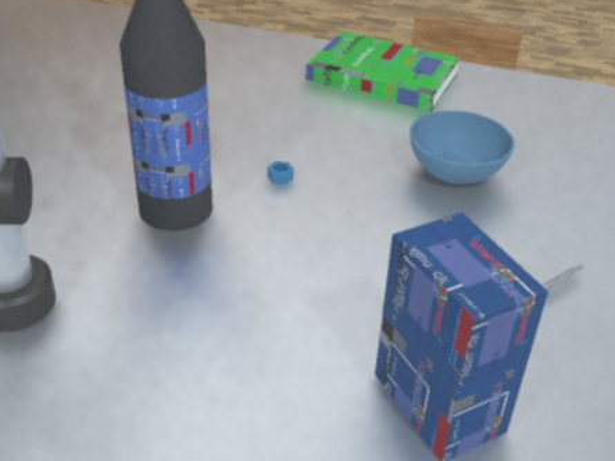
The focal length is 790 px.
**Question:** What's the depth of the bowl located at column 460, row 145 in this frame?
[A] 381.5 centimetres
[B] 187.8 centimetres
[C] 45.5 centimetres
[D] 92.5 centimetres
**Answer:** [D]

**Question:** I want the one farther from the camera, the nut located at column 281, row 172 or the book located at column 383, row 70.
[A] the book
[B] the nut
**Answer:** [A]

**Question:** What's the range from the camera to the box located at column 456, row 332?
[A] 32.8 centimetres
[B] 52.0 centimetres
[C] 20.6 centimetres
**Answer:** [B]

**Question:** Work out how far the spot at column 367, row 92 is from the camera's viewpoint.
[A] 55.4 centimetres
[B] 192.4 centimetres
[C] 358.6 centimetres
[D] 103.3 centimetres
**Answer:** [D]

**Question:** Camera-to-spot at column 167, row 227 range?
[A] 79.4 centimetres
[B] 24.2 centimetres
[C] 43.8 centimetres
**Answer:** [A]

